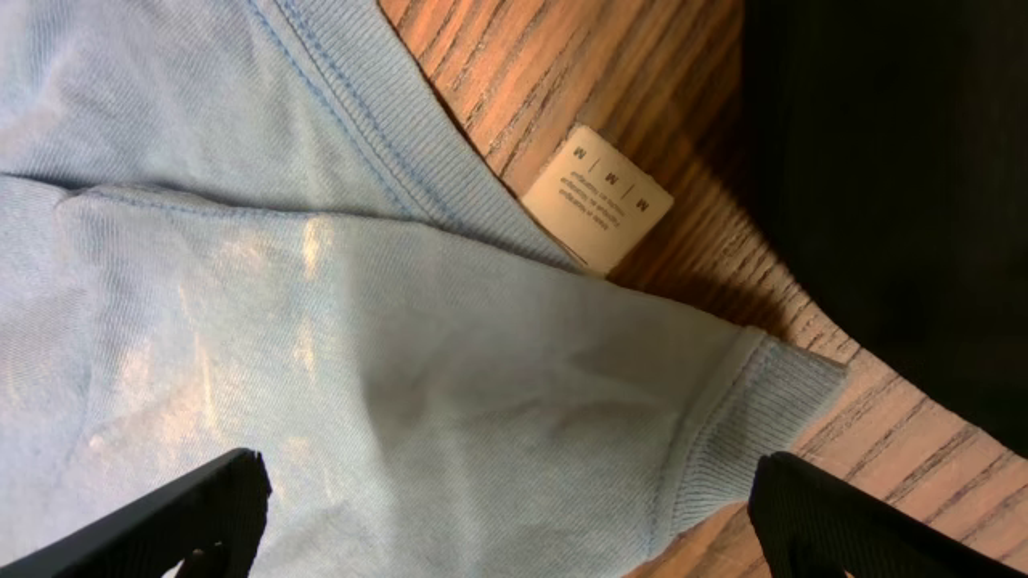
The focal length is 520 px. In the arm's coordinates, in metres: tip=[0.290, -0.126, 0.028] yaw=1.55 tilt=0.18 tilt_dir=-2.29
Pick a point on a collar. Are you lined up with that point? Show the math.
Collar: pixel (370, 143)
Going straight down, the gripper lands at: (530, 382)
Gap right in the picture ≈ -0.037 m
Gap up in the picture ≈ 0.057 m
Picture right, in the arm's axes = (cos(yaw), sin(yaw)) = (cos(1.55), sin(1.55)) = (0.021, 1.000)
Picture up, in the arm's axes = (-sin(yaw), cos(yaw)) = (-1.000, 0.021)
Move = gap right × picture right + gap up × picture up = -0.037 × (0.021, 1.000) + 0.057 × (-1.000, 0.021) = (-0.058, -0.036) m
Goal = tip + move = (0.290, -0.126) + (-0.058, -0.036) = (0.232, -0.162) m
Distance to move = √((-0.058)² + (-0.036)²) = 0.068 m
Lined up (within 0.02 m)? 0.068 ≥ 0.02, so no
